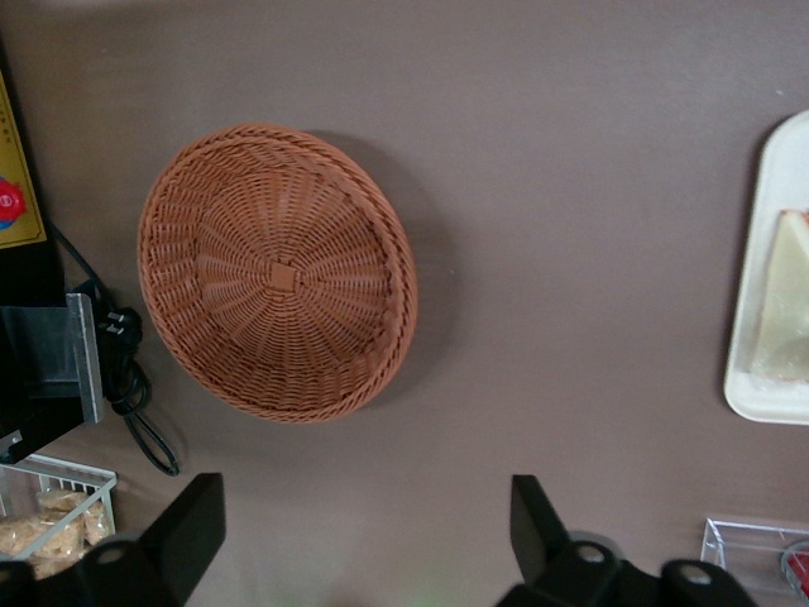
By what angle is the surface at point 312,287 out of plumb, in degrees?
Approximately 90°
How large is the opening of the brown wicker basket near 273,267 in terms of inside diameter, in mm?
Approximately 273 millimetres
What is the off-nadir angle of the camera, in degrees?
Approximately 22°
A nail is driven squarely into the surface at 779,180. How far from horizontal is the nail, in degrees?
Approximately 89°
